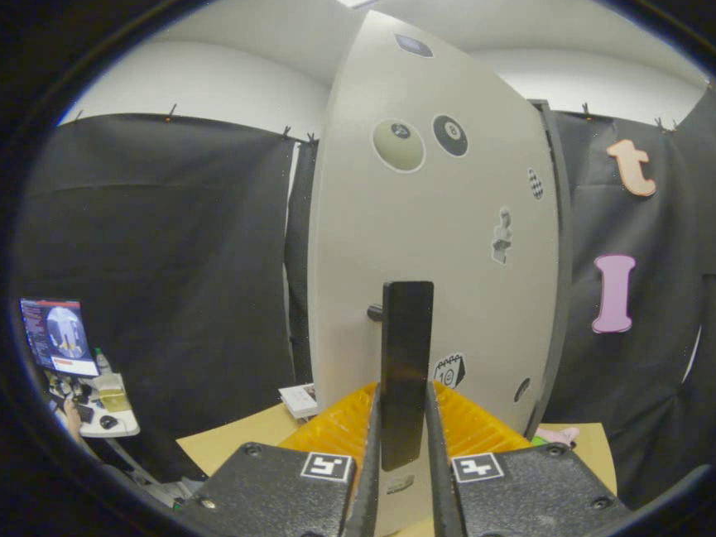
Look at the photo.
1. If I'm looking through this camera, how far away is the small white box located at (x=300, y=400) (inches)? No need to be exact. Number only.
29
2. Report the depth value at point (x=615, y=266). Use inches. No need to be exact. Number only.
23
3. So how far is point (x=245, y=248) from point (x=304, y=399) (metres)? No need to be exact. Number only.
0.79
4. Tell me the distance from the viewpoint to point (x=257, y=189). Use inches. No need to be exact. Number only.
47
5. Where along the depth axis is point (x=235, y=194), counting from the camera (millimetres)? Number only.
1120
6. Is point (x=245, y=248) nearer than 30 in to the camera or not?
nope
